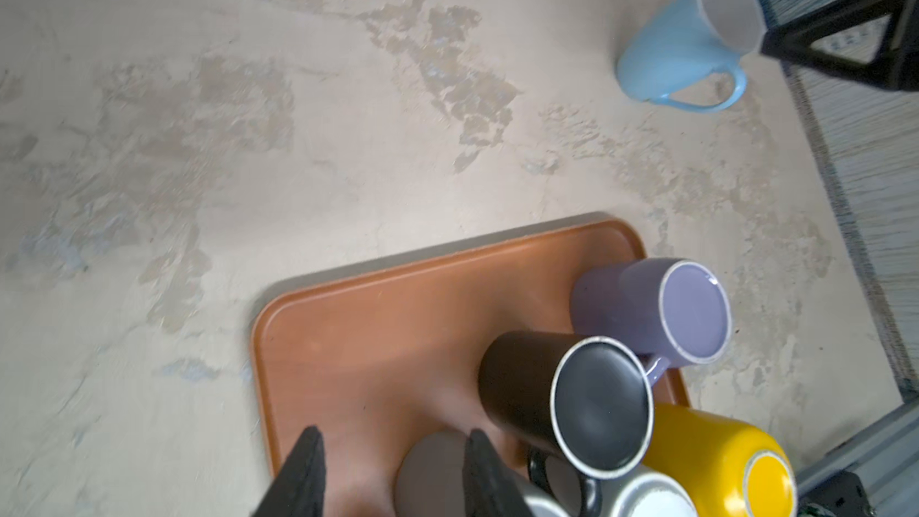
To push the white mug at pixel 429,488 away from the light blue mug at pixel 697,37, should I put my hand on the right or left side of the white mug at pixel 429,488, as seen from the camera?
right

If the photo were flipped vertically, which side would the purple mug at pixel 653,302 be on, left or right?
right

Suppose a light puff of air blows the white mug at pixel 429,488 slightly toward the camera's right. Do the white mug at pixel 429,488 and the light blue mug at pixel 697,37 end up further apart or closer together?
closer together

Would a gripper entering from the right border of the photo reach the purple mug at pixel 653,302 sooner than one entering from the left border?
yes

